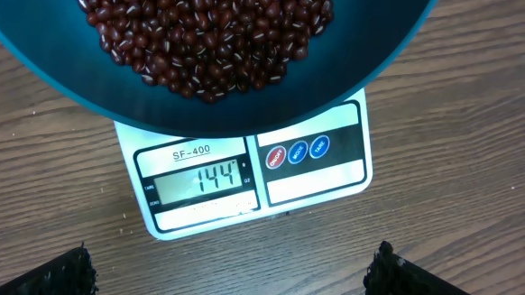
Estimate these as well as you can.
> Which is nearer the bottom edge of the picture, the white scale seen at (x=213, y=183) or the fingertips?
the fingertips
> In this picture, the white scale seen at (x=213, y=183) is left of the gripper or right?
left
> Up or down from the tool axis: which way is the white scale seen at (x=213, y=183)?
down
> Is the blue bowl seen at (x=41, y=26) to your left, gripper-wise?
yes
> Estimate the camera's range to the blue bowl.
109 mm
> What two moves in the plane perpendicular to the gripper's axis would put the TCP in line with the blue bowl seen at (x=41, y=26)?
73 mm left, 70 mm up
